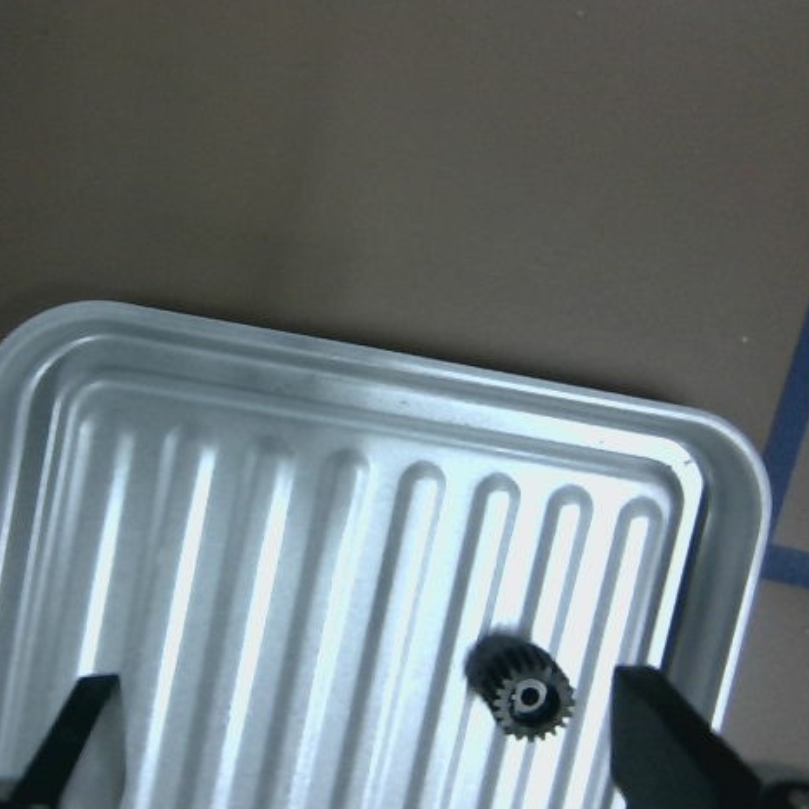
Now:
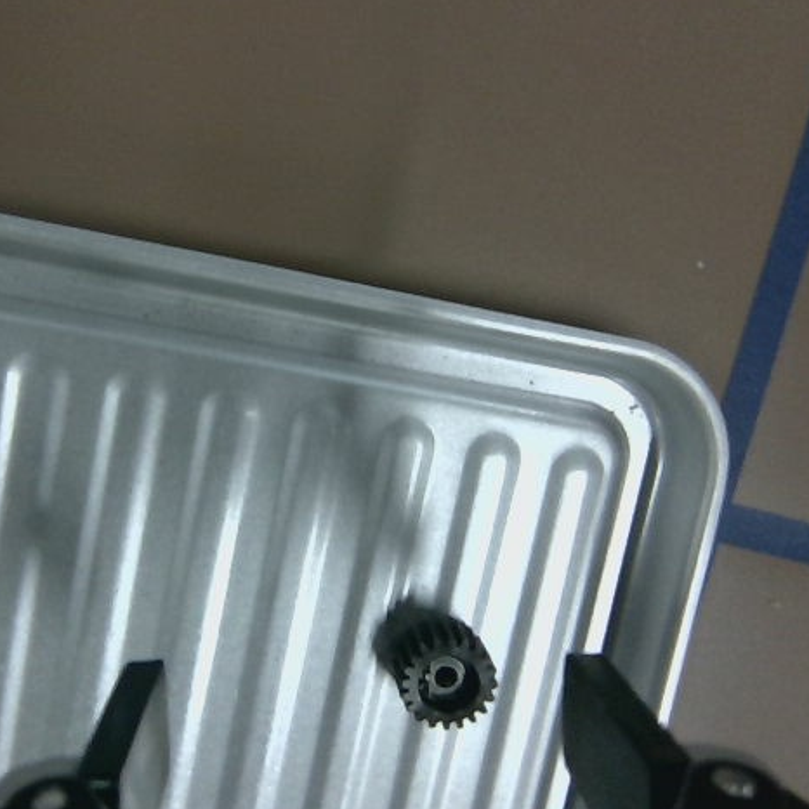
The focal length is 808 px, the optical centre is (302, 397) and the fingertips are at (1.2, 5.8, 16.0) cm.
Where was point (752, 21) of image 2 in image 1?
[790, 131]
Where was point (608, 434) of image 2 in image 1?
[666, 486]
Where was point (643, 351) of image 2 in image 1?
[698, 417]
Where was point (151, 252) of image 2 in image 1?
[291, 340]
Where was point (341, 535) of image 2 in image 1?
[439, 575]
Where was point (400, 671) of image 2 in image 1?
[490, 691]
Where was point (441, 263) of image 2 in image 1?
[524, 341]
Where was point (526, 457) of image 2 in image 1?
[598, 506]
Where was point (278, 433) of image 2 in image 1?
[387, 487]
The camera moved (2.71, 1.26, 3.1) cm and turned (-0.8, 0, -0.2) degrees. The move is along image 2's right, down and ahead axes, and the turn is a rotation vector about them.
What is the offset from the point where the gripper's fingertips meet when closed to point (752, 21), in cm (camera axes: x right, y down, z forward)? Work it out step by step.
Match in image 1: (790, 131)
Lens distortion: small
Corrected for the turn = (790, 131) rotated by (0.8, 0, 0.2) degrees = (793, 120)
Parallax in y = 120 - 21 = 99 px
Pixels from centre = 120 - 397 = -277 px
Depth = (focal length * move down - pixels from centre * move ahead) / parallax = (808 * 1.26 - (-277) * 3.1) / 99 = (1018.08 - (-858.7)) / 99 = 1876.78 / 99 = 19.0 cm
Right of the camera = (x - centre x) * depth / focal length = (752 - 302) * 19.0 / 808 = 10.6 cm
Down from the camera = (y - centre y) * depth / focal length = (21 - 397) * 19.0 / 808 = -8.8 cm
Offset = (right, down, depth) - fingertips = (10.6, -8.8, 19.0) - (1.2, 5.8, 16.0) = (9.4, -14.6, 3.0) cm
Between the fingers? no
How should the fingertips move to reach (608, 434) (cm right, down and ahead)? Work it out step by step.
Match in image 1: (666, 486)
Lens distortion: small
Corrected for the turn = (666, 486) rotated by (0.8, 0, 0.2) degrees = (665, 476)
Parallax in x = 665 - 608 = 57 px
Pixels from centre = 665 - 302 = 363 px
Depth = (focal length * move right - pixels from centre * move ahead) / parallax = (808 * 2.71 - 363 * 3.1) / 57 = (2189.68 - 1125.3) / 57 = 1064.38 / 57 = 18.7 cm
Right of the camera = (x - centre x) * depth / focal length = (608 - 302) * 18.7 / 808 = 7.1 cm
Down from the camera = (y - centre y) * depth / focal length = (434 - 397) * 18.7 / 808 = 0.9 cm
Offset = (right, down, depth) - fingertips = (7.1, 0.9, 18.7) - (1.2, 5.8, 16.0) = (5.9, -4.9, 2.7) cm
Between the fingers? no
